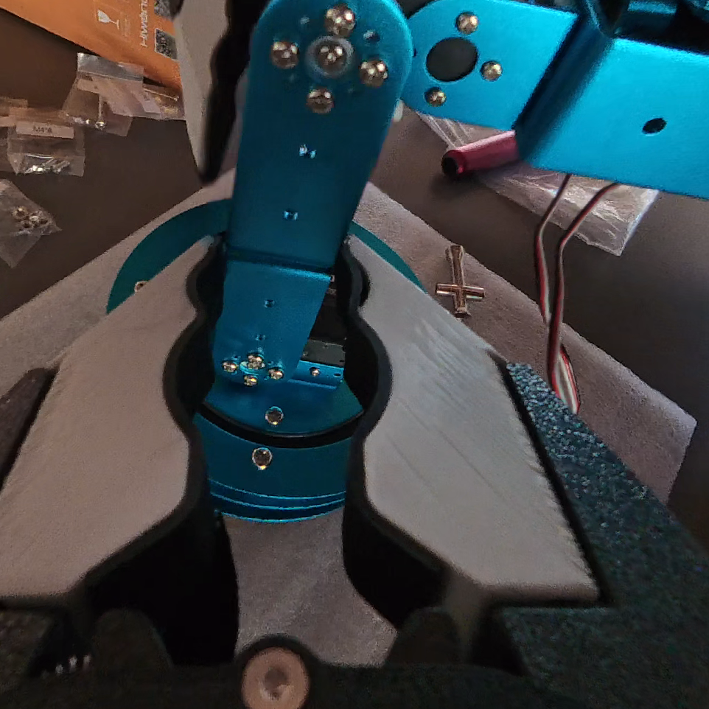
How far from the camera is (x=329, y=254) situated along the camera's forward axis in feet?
0.412

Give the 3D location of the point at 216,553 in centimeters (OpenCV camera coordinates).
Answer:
(-5.5, 7.5, 23.2)

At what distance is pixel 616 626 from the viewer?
0.218ft

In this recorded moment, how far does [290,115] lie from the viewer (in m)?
0.094

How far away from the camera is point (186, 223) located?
20.9 cm

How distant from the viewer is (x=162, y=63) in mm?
337

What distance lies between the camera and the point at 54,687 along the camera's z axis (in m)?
0.051

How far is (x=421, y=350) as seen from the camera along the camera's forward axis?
3.93 inches

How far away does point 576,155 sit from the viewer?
0.107 meters

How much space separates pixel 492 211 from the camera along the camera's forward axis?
1.265ft
